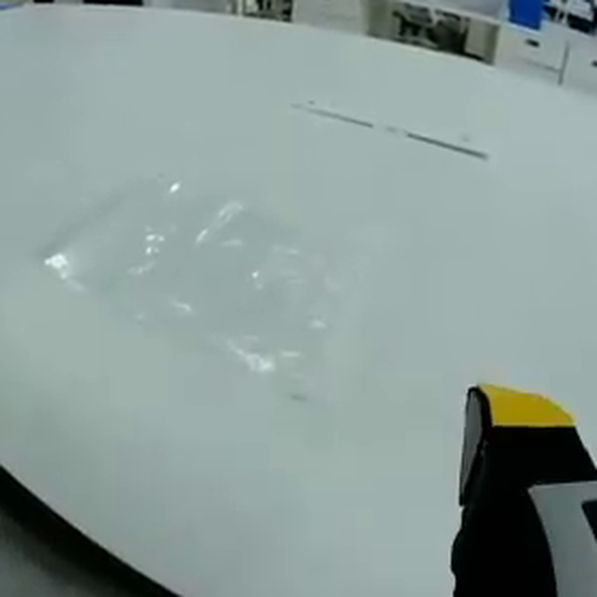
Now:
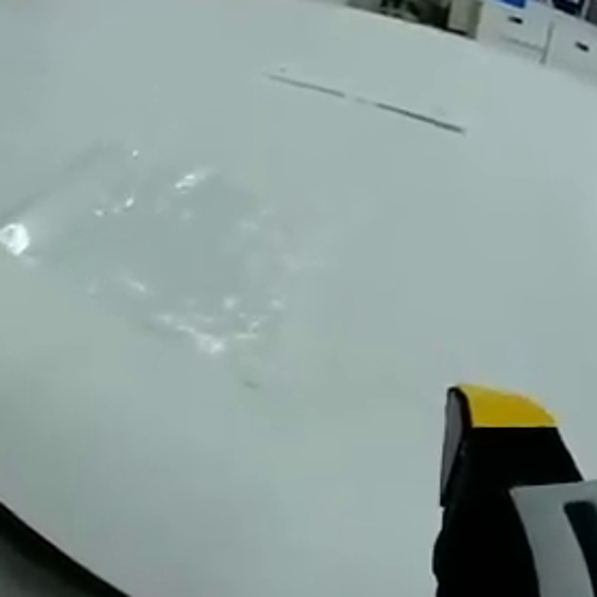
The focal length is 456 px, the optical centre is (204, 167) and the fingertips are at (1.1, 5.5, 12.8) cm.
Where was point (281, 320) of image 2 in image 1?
[320, 338]
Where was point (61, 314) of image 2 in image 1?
[104, 337]
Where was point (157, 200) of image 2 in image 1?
[196, 229]
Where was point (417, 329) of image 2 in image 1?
[444, 344]
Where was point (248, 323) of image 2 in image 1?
[285, 342]
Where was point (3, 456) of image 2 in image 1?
[48, 470]
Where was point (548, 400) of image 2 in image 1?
[566, 401]
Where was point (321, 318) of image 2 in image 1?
[354, 336]
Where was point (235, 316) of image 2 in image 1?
[273, 336]
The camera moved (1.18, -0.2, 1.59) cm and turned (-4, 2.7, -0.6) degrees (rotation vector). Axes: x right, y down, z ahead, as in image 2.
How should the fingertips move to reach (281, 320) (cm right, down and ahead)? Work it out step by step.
In image 1: (320, 338)
Lens distortion: too large to triangulate
Estimated depth ≈ 28.0 cm
Right of the camera ≈ 5.0 cm
Down from the camera ≈ 9.9 cm
Offset = (right, down, depth) - fingertips = (5.0, 9.9, 28.0) - (1.1, 5.5, 12.8) = (3.9, 4.4, 15.2) cm
Would the fingertips close on that exact spot? no
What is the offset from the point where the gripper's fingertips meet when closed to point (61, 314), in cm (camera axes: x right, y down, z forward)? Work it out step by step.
In image 1: (104, 337)
Lens distortion: too large to triangulate
Estimated depth ≈ 27.5 cm
Right of the camera ≈ -9.3 cm
Down from the camera ≈ 9.6 cm
Offset = (right, down, depth) - fingertips = (-9.3, 9.6, 27.5) - (1.1, 5.5, 12.8) = (-10.4, 4.1, 14.7) cm
Would the fingertips close on that exact spot? no
